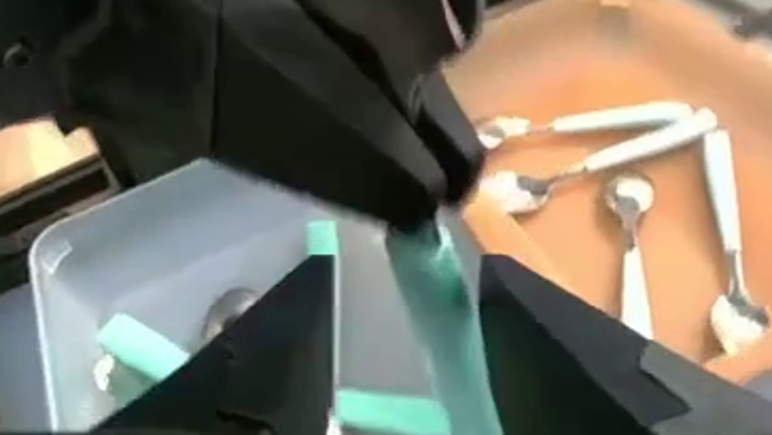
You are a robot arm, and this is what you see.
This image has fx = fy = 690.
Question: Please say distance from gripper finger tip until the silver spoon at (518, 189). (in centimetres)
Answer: 32.3

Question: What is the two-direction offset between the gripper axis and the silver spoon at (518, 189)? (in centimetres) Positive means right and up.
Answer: (8.7, -9.8)

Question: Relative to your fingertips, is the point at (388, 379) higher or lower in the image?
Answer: lower

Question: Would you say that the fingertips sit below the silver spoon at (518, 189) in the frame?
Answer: yes

